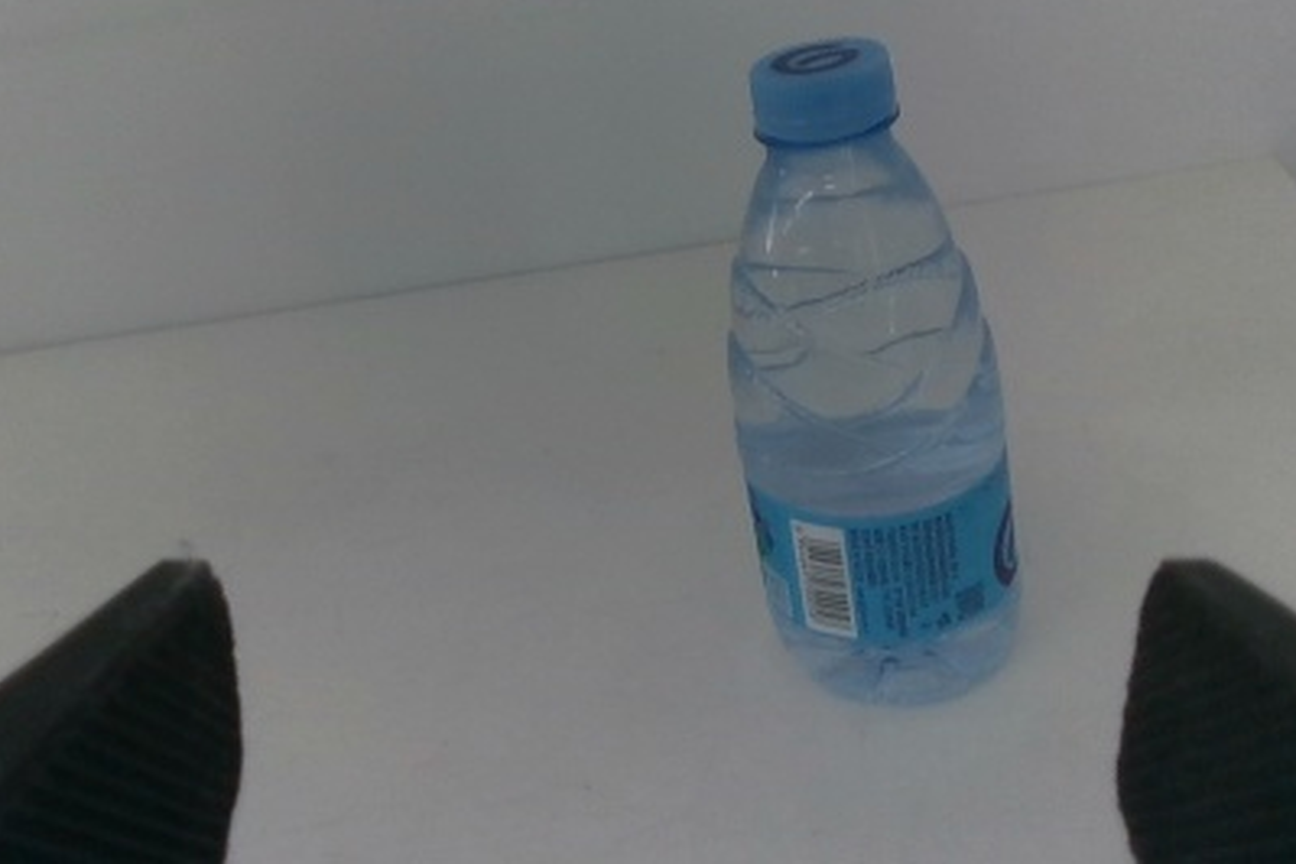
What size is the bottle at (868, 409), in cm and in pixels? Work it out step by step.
Real span ~ 16.3 cm
Endpoints: (822, 42), (905, 703)
Apparent span = sqrt((905 - 822)**2 + (703 - 42)**2) = 666 px
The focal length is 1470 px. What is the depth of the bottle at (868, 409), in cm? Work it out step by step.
Depth = focal length * real span / apparent span = 1470 * 16.3 / 666 = 36.0 cm
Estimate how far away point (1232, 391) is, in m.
0.472
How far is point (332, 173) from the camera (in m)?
0.651
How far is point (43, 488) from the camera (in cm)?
54.0
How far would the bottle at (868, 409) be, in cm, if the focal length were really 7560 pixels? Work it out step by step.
Depth = focal length * real span / apparent span = 7560 * 16.3 / 666 = 185.0 cm
